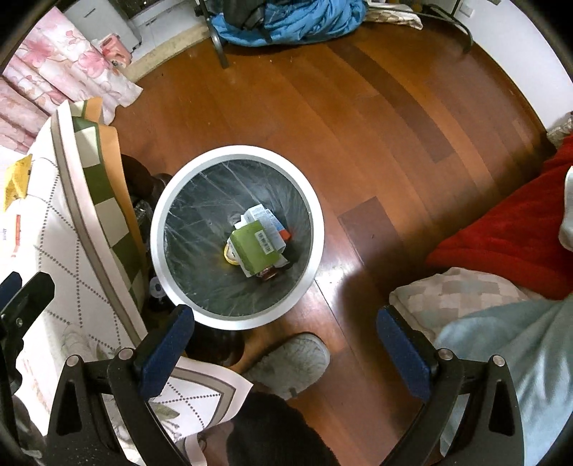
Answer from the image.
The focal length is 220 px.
I want the one farther from the camera, the spot at pixel <346, 336> or the spot at pixel <156, 163>. Answer in JSON.
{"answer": "spot at pixel <156, 163>"}
I want the one farther from the camera, the spot at pixel <192, 247> or the spot at pixel <227, 343>. Answer in JSON.
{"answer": "spot at pixel <227, 343>"}
I want the one farther from the camera, the spot at pixel <396, 197> or the spot at pixel <201, 417>. Answer in JSON.
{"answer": "spot at pixel <396, 197>"}
What depth does the camera see the spot at pixel <184, 404> at, in meters? Answer in JSON.
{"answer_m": 0.199}
Can you measure the spot at pixel <227, 343> to the spot at pixel <192, 247>, in meters? Answer in JSON.
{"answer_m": 0.278}
Distance from the spot at pixel <396, 197> to the spot at pixel <184, 404>, in meters? Answer in JSON.
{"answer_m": 0.621}
